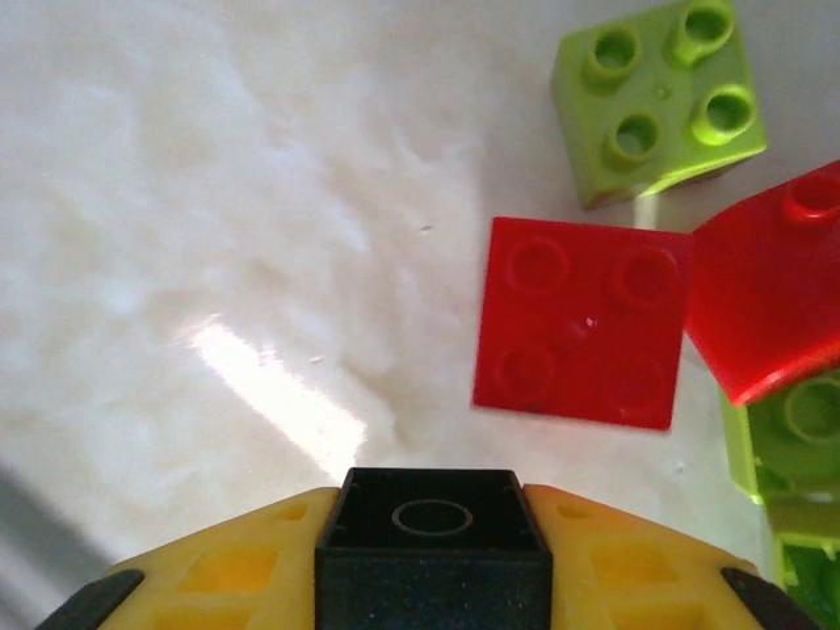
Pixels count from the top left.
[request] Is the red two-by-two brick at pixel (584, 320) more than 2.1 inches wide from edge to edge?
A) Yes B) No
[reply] B) No
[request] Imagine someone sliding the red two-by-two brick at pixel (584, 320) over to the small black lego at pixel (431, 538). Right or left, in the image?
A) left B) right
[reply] A) left
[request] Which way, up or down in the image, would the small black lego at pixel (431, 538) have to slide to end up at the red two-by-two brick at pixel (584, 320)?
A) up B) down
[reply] A) up
